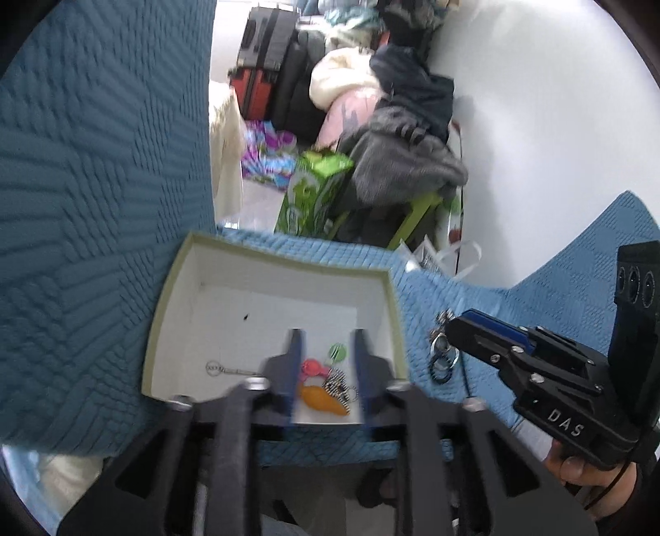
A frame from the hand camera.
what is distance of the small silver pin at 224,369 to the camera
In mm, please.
276
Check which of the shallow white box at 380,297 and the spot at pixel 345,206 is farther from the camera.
spot at pixel 345,206
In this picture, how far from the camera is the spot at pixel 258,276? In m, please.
0.309
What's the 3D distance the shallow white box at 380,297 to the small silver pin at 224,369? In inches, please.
8.3
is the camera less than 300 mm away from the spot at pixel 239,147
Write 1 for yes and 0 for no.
0
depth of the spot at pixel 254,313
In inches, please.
13.1
